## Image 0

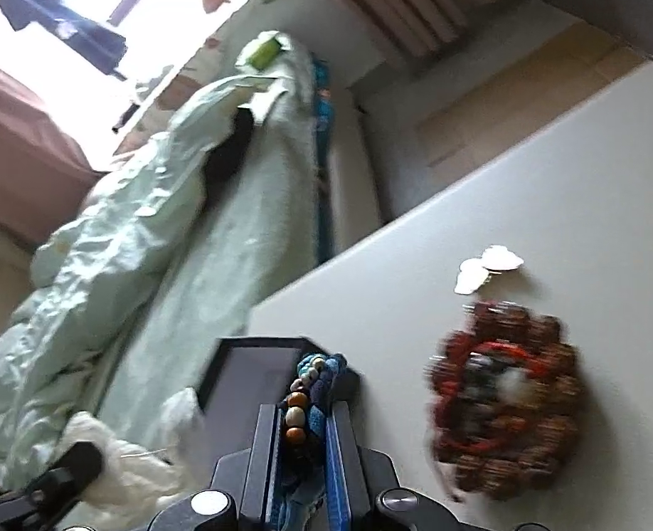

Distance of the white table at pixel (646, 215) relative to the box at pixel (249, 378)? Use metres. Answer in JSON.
{"answer_m": 0.272}
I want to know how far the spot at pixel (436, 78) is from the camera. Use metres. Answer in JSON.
{"answer_m": 1.414}
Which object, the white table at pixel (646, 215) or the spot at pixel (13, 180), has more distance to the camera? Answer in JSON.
{"answer": "spot at pixel (13, 180)"}
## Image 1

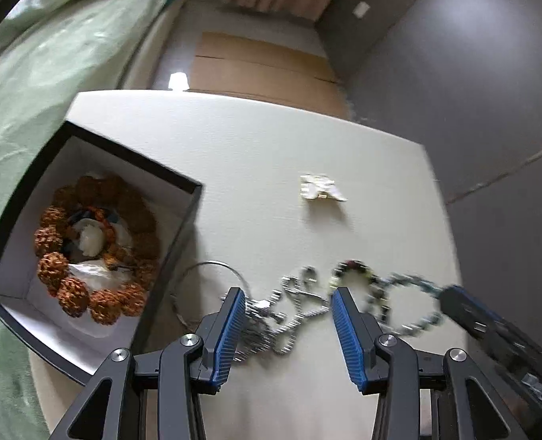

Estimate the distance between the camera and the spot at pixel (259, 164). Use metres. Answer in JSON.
{"answer_m": 0.199}
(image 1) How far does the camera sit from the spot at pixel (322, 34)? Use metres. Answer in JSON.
{"answer_m": 1.124}
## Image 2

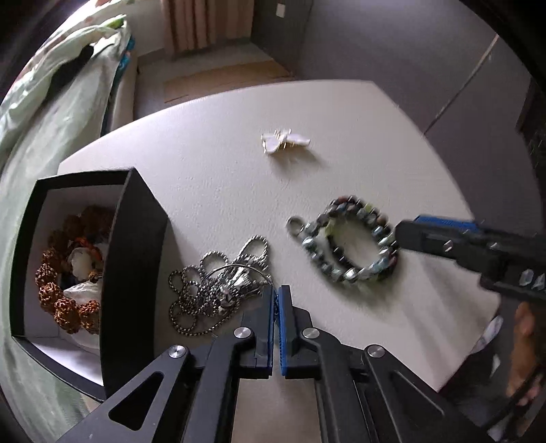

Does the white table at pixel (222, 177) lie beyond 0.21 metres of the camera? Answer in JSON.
{"answer": false}
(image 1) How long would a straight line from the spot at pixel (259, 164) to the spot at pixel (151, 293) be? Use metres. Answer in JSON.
{"answer_m": 0.138}
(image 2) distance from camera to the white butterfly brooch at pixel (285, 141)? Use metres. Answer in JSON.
{"answer_m": 0.158}
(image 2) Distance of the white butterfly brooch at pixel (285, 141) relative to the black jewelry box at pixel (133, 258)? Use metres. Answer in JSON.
{"answer_m": 0.137}
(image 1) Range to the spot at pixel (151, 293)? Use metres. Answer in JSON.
{"answer_m": 0.092}
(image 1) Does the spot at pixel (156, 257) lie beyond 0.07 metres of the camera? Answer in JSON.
{"answer": true}
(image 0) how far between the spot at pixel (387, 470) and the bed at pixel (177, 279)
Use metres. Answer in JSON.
{"answer_m": 0.634}
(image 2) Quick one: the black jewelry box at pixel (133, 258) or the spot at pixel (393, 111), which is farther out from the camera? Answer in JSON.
{"answer": "spot at pixel (393, 111)"}
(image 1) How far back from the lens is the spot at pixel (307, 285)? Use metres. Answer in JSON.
{"answer_m": 0.178}
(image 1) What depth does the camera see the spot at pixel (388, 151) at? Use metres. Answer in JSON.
{"answer_m": 0.264}
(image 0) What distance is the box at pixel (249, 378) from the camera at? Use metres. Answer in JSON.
{"answer_m": 0.291}
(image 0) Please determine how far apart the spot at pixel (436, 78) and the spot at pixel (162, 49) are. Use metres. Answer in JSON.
{"answer_m": 1.689}
